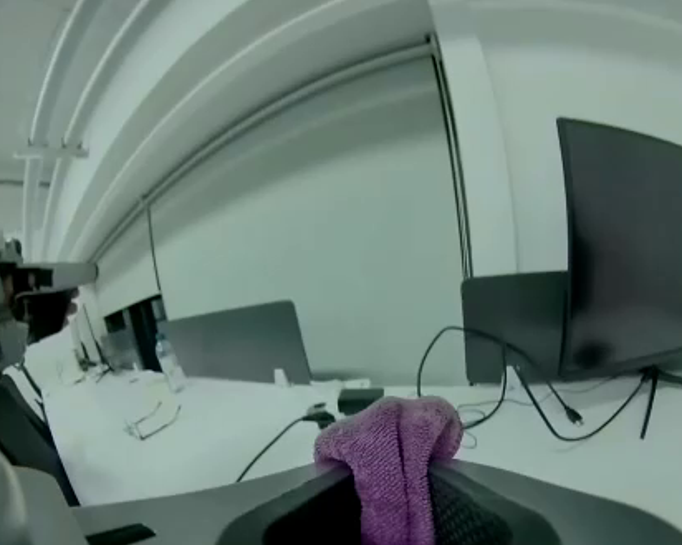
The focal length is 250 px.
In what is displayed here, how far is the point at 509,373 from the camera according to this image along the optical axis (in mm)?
424

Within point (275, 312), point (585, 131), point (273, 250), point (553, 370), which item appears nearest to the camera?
point (585, 131)

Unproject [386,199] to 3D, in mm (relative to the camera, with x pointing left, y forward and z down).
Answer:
(-143, 816, -241)

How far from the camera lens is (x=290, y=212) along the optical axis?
3.246ft

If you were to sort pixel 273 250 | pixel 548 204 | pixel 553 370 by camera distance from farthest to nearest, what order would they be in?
pixel 273 250, pixel 548 204, pixel 553 370

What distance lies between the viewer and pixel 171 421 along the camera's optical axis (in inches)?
22.97

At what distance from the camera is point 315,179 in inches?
36.65

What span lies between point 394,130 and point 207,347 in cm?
98.1

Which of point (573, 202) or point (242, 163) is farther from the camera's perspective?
point (242, 163)

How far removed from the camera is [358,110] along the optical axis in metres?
0.842

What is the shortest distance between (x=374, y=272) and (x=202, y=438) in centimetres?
69.0

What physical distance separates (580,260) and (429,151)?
2.046ft

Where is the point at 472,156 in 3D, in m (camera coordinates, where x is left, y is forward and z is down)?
(-0.276, 0.497, -0.269)

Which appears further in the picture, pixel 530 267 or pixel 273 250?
pixel 273 250

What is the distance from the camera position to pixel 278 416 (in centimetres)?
53.5

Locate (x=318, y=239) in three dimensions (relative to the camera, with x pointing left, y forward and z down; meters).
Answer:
(0.082, 0.939, -0.121)

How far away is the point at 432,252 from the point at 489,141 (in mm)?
367

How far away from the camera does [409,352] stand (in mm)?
808

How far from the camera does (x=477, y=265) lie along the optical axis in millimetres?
503

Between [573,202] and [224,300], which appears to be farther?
[224,300]

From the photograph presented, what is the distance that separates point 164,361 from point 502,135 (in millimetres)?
1212

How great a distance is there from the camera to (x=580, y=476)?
6.40 inches

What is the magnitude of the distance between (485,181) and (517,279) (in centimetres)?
22.7
